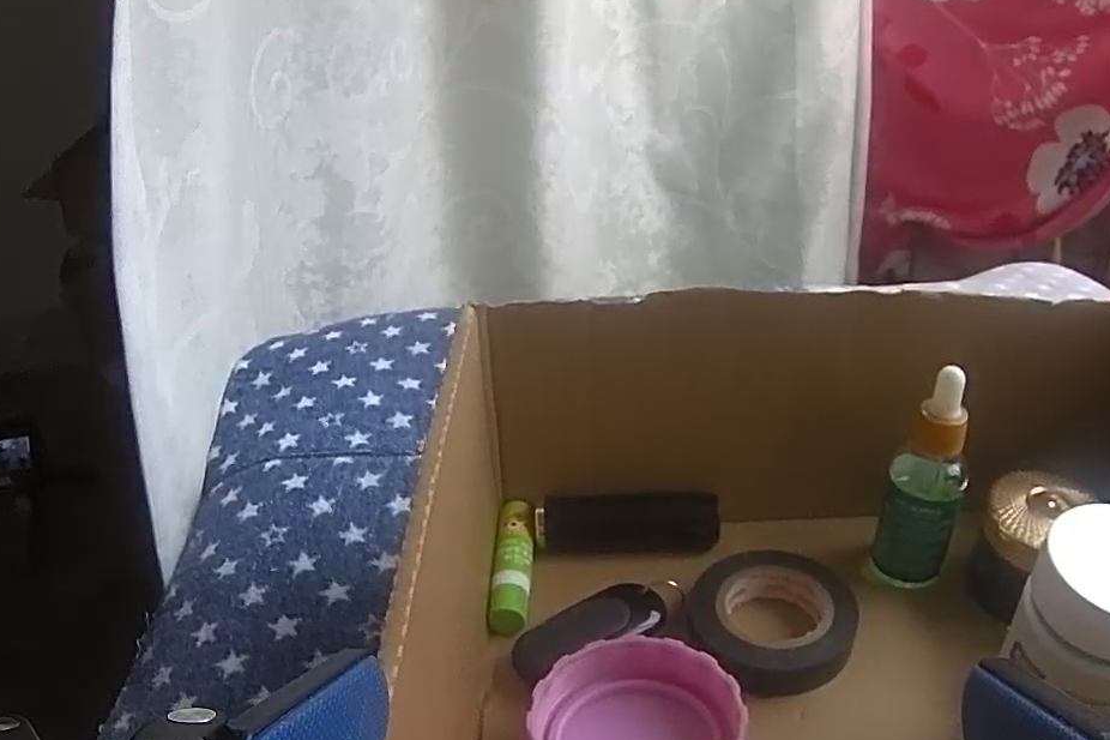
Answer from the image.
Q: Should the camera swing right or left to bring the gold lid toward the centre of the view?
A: right
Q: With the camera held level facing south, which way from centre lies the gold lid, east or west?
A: west
